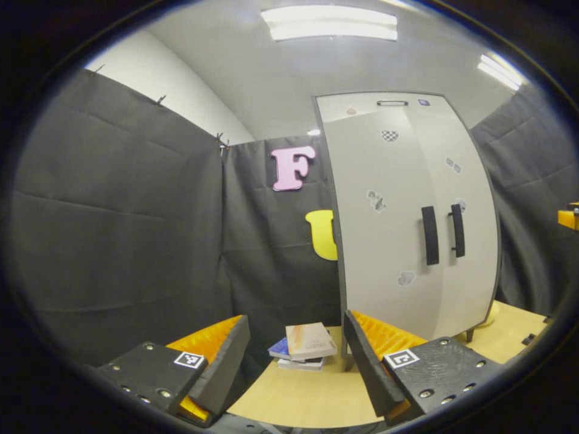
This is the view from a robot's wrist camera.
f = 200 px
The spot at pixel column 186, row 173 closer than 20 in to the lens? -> no
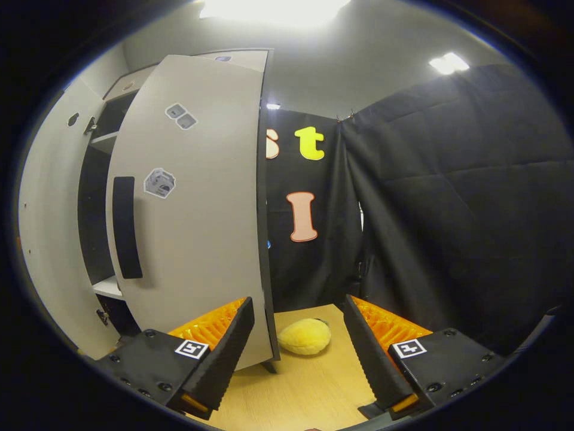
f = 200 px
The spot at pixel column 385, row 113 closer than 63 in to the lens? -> yes
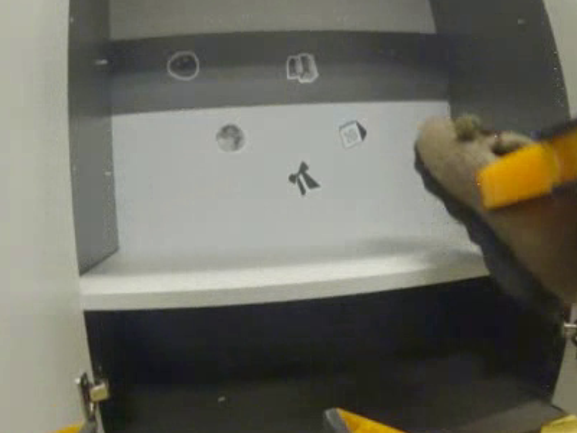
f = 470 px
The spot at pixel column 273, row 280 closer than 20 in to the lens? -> yes
